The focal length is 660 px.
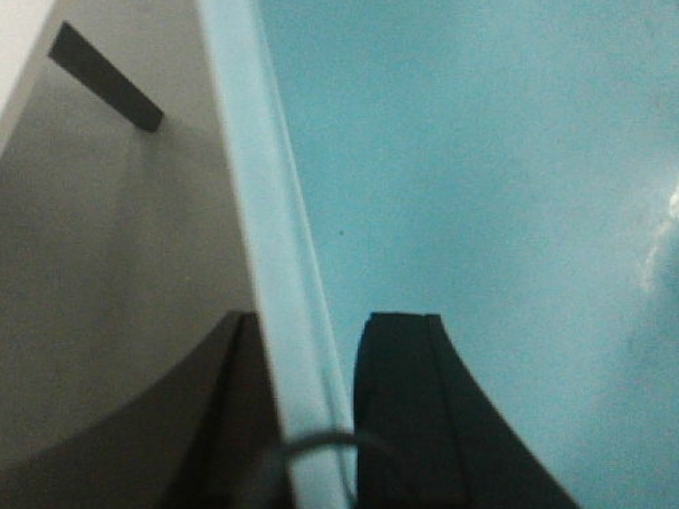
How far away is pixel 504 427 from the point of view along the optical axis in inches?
3.24

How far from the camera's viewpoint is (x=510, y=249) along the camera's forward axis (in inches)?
8.48

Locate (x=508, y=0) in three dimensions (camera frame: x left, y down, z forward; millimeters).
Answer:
(-52, -79, 203)

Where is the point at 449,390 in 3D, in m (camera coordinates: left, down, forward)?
(-0.014, 0.018, 0.089)

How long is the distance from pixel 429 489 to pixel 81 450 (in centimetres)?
3.7

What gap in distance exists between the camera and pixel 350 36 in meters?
0.202

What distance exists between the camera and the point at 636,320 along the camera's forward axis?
0.697ft

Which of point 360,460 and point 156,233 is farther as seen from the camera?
point 156,233

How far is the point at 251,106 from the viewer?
97 millimetres

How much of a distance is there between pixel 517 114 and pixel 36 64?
11.34 inches

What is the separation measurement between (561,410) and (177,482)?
0.175m

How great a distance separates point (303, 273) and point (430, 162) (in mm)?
134

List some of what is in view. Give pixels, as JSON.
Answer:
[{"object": "short dark strip", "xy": [106, 75]}]

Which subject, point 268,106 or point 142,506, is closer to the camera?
point 142,506

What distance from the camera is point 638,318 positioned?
0.697 ft

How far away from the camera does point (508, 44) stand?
8.14 inches

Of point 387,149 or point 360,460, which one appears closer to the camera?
point 360,460

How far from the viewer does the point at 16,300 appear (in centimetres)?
114.3
